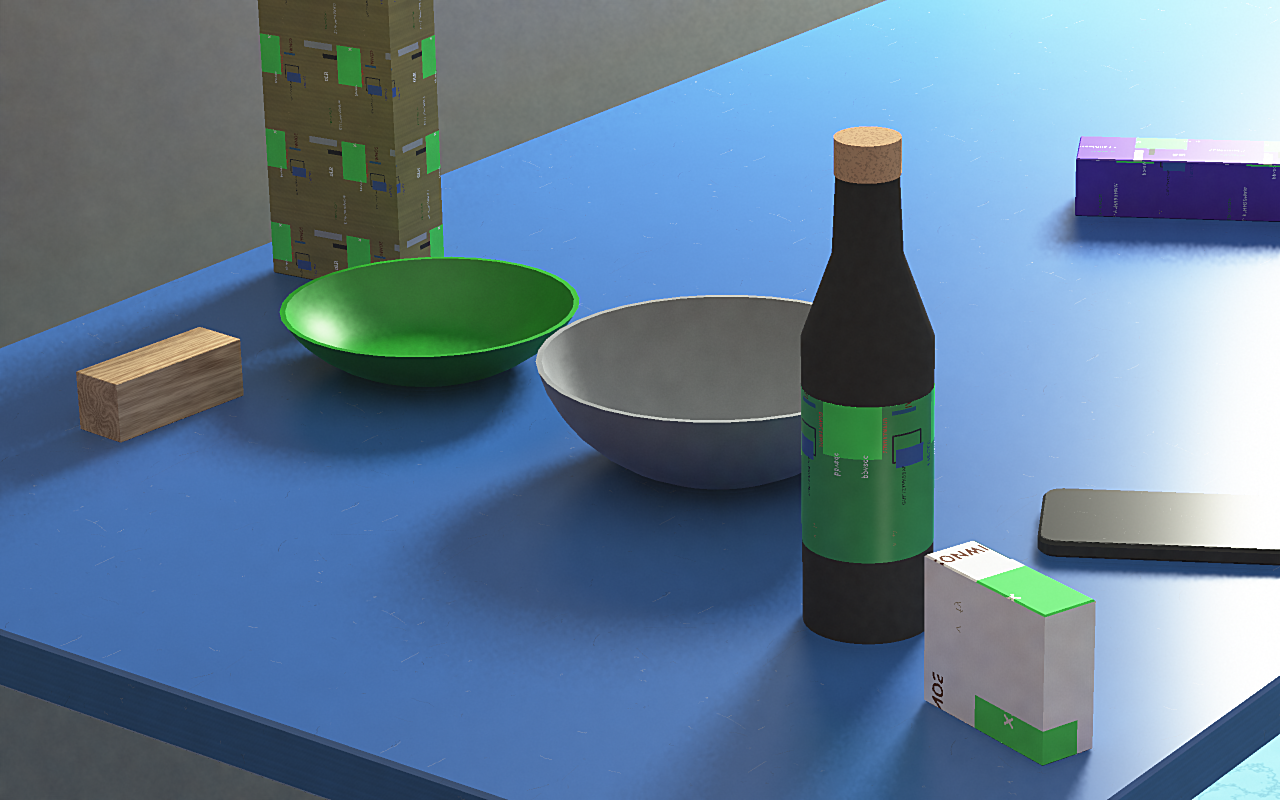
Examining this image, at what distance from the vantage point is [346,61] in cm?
215.8

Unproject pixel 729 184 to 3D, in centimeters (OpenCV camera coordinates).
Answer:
(5.6, -13.4, 237.6)

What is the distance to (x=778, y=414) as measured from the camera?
1.986m

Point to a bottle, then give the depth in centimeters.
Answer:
(867, 412), 169.4 centimeters

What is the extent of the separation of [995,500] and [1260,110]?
2.272ft

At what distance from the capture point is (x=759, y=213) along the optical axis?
91.37 inches

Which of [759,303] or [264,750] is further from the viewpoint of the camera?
[759,303]

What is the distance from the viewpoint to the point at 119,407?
198.2cm

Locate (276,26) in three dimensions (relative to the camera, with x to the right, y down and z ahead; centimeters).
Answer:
(-20.7, -21.2, 217.7)

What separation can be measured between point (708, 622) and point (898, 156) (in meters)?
0.240

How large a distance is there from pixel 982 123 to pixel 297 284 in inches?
20.12

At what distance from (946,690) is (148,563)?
412 millimetres

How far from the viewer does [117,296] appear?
7.571ft

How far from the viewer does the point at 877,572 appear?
5.651ft

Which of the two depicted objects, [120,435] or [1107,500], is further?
[120,435]

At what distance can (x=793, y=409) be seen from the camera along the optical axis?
198.4 centimetres

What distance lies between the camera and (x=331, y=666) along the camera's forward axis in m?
1.725

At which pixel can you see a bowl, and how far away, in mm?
[429,318], 2136 mm

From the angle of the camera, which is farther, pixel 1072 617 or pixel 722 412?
pixel 722 412
